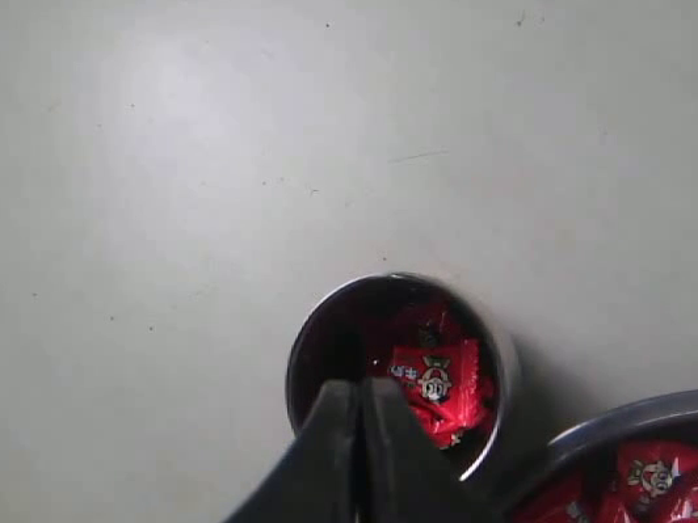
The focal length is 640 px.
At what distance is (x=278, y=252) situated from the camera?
287 mm

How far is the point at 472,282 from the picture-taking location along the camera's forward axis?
0.26m

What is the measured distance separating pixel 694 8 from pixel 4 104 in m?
0.33

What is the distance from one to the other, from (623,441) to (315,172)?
163 mm

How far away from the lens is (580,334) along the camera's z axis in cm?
24.8

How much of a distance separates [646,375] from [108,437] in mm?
227

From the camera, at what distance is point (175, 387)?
0.29 meters

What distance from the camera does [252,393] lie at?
0.914 ft

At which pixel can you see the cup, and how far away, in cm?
(399, 281), 19.6 cm

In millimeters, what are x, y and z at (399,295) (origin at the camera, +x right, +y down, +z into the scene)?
(17, 12, 220)

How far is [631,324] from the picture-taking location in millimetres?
244

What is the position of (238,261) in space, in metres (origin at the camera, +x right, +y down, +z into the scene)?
(-0.050, 0.000, 0.291)

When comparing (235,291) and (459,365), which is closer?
(459,365)

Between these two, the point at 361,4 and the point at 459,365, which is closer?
the point at 459,365

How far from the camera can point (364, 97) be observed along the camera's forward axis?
0.944 feet

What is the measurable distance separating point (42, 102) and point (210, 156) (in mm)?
102

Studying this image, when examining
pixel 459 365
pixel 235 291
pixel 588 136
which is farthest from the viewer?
pixel 235 291

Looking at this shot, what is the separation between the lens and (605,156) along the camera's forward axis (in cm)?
25.6
